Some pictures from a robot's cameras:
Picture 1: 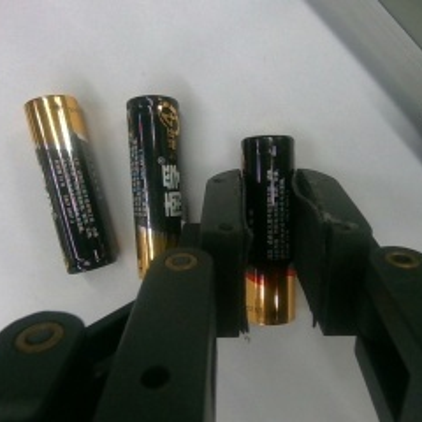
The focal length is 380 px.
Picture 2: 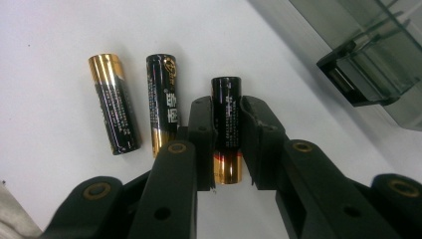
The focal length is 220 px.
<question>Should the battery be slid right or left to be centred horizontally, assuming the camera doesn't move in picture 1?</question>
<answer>right</answer>
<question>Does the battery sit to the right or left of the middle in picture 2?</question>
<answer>left</answer>
